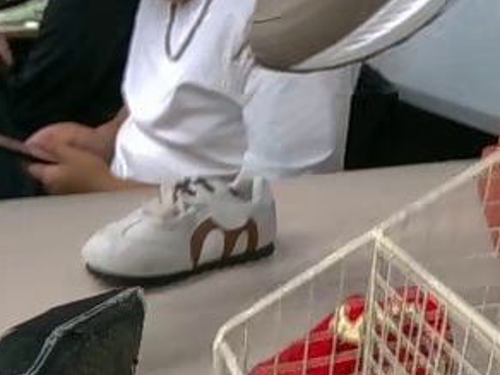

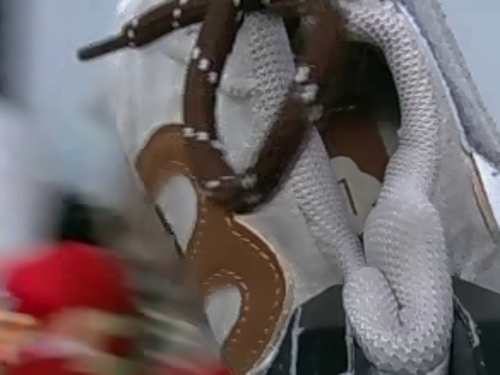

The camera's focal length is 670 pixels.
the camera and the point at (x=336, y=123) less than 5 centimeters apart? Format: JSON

{"result": false}

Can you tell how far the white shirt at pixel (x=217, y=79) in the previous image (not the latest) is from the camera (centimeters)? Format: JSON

{"result_cm": 89.5}

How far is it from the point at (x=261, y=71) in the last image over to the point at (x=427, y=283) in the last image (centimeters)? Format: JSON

{"result_cm": 4.3}

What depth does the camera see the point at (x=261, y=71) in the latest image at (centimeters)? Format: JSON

{"result_cm": 10.3}

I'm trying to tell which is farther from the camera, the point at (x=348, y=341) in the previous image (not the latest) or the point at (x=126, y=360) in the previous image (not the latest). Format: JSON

{"result": "point at (x=348, y=341) in the previous image (not the latest)"}

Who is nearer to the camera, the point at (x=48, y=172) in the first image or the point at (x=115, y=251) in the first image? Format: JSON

{"result": "point at (x=115, y=251) in the first image"}

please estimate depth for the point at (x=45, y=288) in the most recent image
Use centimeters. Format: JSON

{"result_cm": 33.0}

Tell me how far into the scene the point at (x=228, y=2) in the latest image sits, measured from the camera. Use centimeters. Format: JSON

{"result_cm": 10.6}

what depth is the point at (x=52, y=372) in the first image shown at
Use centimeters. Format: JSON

{"result_cm": 7.2}

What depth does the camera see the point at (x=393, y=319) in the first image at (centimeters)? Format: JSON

{"result_cm": 27.2}

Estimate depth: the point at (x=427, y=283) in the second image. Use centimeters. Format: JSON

{"result_cm": 7.7}

